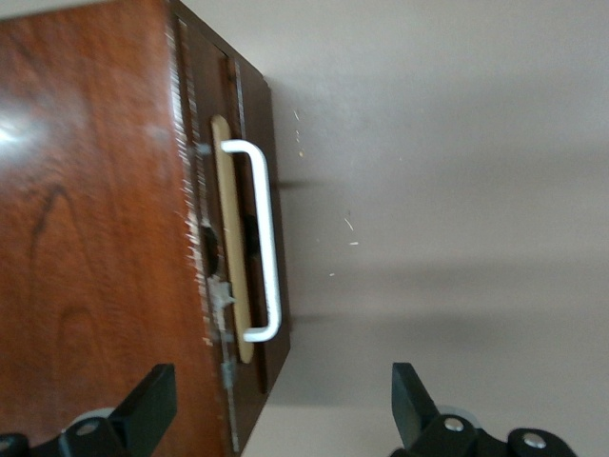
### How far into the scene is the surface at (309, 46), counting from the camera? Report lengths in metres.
0.412 m.

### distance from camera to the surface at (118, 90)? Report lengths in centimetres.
23.8 cm.

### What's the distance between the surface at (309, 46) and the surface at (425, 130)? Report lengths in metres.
0.161 m.

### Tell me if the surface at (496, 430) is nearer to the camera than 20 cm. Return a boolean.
False

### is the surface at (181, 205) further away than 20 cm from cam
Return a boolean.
True

